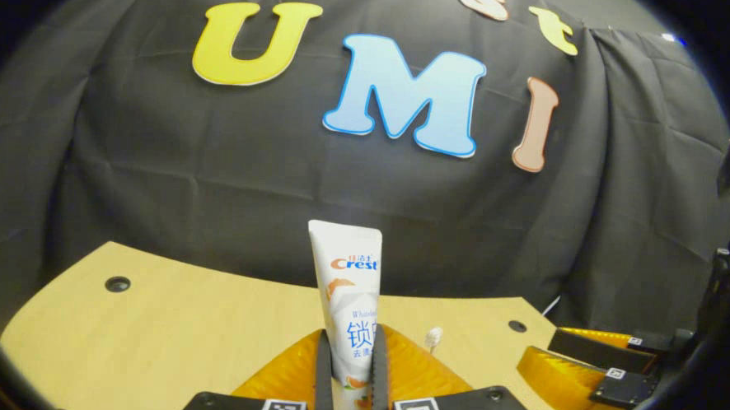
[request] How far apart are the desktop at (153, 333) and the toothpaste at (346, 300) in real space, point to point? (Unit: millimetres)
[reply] 431mm
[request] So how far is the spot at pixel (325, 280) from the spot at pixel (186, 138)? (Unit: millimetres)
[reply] 718mm
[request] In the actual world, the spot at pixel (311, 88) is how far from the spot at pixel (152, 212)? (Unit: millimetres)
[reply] 626mm
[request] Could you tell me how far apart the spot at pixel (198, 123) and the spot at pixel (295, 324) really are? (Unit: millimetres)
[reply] 629mm
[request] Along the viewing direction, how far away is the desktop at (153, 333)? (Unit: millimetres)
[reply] 282mm
